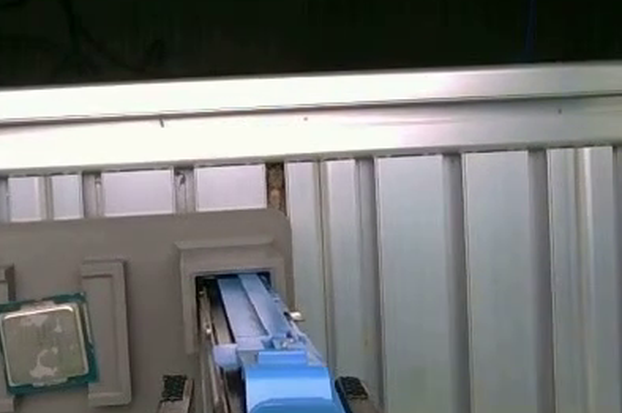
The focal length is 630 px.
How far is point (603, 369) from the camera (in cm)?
28.5
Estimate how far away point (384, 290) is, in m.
0.28
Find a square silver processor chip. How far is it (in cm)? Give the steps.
Location: (41, 334)
Endpoints: (39, 301), (47, 387)
Span in the image = √((47 − 39)² + (387 − 301)²) = 86 px
True span ≈ 3.6 cm
Distance = focal length × true span / span in the image = 630 × 3.6 / 86 = 26.4 cm
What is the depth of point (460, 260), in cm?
28.0
